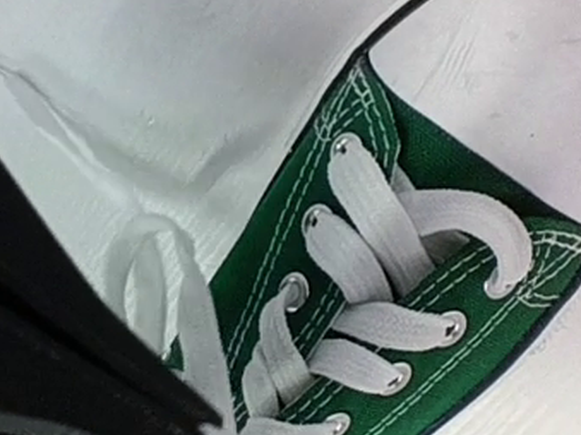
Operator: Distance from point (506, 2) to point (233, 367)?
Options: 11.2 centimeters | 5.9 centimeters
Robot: 11.2 centimeters
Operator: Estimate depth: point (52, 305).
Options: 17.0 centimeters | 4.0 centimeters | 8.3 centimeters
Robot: 8.3 centimeters
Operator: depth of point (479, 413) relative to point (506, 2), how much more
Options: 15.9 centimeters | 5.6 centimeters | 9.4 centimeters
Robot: 5.6 centimeters
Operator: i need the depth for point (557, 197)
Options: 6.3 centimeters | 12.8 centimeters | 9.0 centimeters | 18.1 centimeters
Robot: 12.8 centimeters
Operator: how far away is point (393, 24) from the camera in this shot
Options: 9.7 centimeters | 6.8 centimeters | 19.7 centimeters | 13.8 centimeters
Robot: 13.8 centimeters
